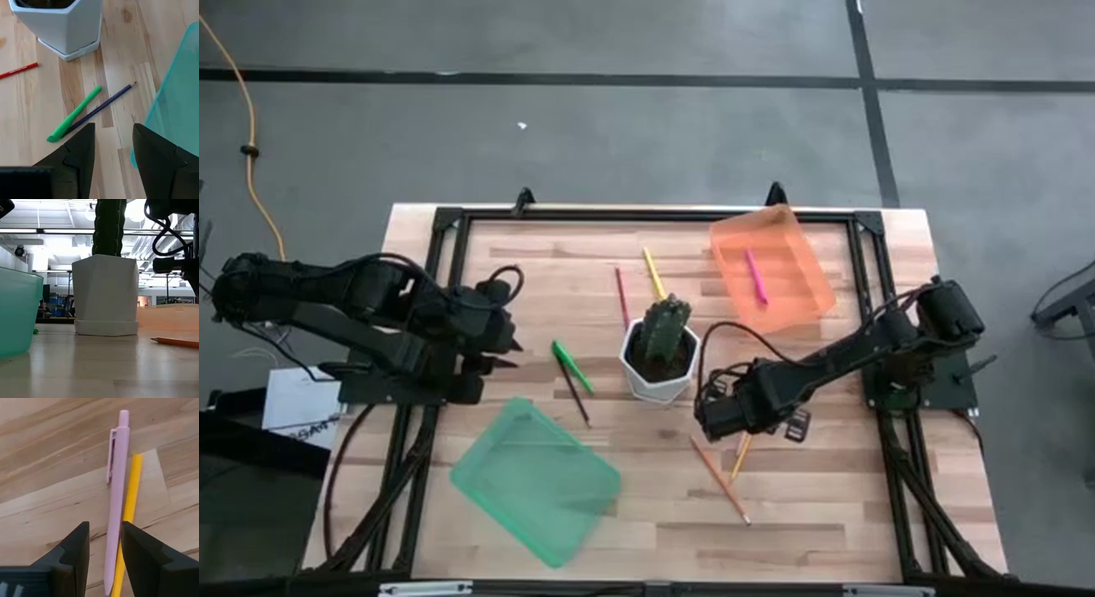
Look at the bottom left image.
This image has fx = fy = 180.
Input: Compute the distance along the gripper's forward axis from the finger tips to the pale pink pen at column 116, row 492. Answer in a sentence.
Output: Only counting the approach direction, the pale pink pen at column 116, row 492 is forward of the fingertip plane by 32 millimetres.
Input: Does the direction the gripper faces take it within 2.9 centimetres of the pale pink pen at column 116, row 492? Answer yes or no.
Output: Yes
